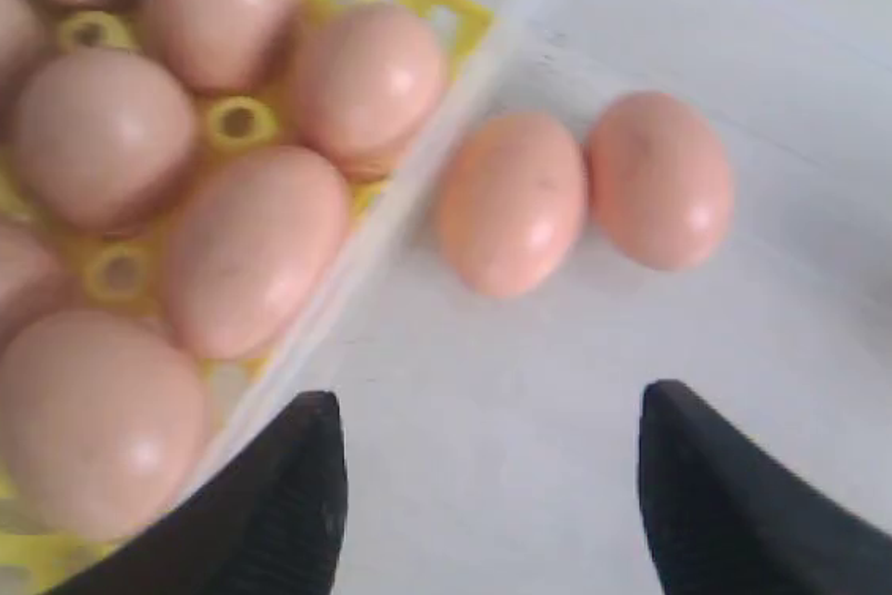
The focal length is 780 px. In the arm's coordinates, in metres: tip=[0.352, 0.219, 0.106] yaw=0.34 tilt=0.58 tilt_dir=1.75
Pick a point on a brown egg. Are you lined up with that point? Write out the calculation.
Brown egg: at (100, 411)
Going straight down, the gripper lands at: (432, 418)
Gap right in the image ≈ -0.074 m
Gap up in the image ≈ 0.003 m
Image right, in the arm's axes = (cos(yaw), sin(yaw)) = (cos(0.34), sin(0.34)) = (0.943, 0.333)
Image up, in the arm's axes = (-sin(yaw), cos(yaw)) = (-0.333, 0.943)
Move = gap right × image right + gap up × image up = -0.074 × (0.943, 0.333) + 0.003 × (-0.333, 0.943) = (-0.071, -0.022) m
Goal = tip + move = (0.352, 0.219) + (-0.071, -0.022) = (0.281, 0.197) m
Distance to move = √((-0.071)² + (-0.022)²) = 0.074 m
Lined up (within 0.02 m)? 0.074 ≥ 0.02, so no
